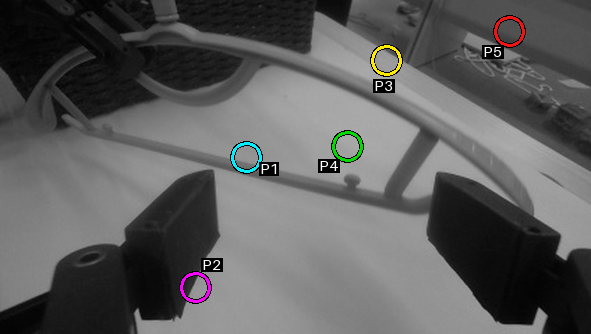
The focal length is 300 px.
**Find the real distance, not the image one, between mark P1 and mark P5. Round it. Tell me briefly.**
Close to 160 centimetres.

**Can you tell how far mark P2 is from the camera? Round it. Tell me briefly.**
23 centimetres, roughly.

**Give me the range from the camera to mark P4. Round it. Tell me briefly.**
Estimated at 35 centimetres.

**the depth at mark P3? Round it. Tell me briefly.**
53 centimetres.

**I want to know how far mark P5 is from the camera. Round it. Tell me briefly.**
137 centimetres.

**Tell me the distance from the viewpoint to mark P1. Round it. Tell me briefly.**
Approximately 33 centimetres.

